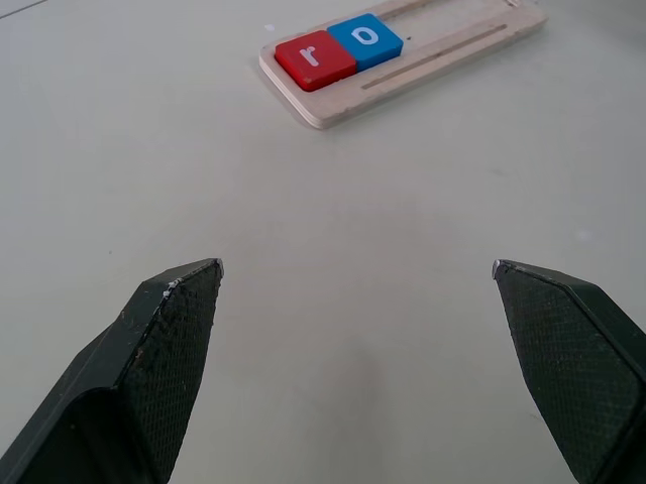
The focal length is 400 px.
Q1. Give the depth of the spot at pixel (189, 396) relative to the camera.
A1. 77 mm

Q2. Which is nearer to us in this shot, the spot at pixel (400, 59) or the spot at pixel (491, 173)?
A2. the spot at pixel (491, 173)

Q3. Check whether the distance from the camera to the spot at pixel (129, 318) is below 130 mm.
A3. yes

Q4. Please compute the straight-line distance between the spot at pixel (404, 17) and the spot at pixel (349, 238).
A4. 144 mm

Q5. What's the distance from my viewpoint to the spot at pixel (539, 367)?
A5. 81 mm

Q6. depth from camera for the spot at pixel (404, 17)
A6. 219 mm

